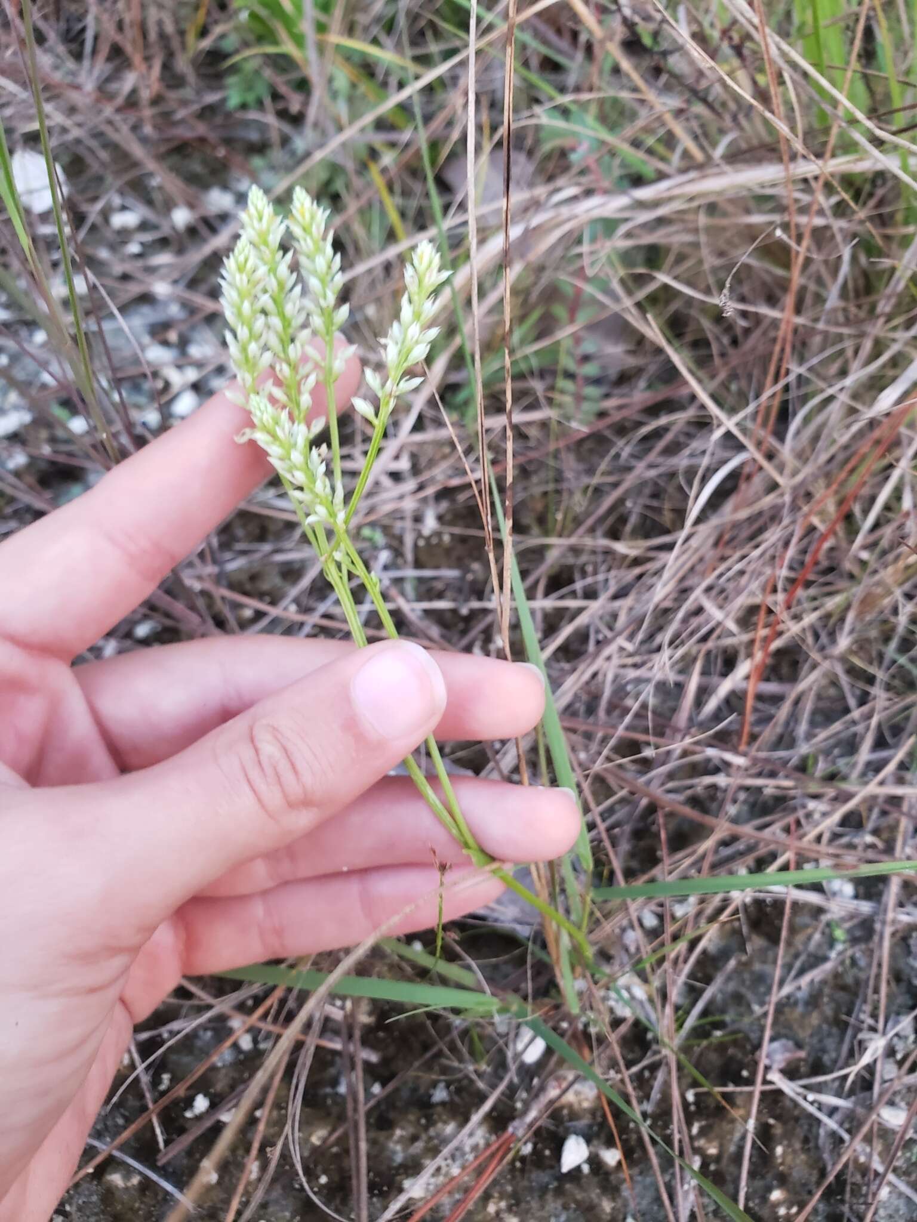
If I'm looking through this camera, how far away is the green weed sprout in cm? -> The green weed sprout appears at a camera distance of 18.7 cm.
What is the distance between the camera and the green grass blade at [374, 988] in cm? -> The scene depth at the green grass blade at [374, 988] is 22.4 cm.
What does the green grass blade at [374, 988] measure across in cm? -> The breadth of the green grass blade at [374, 988] is about 0.4 cm.
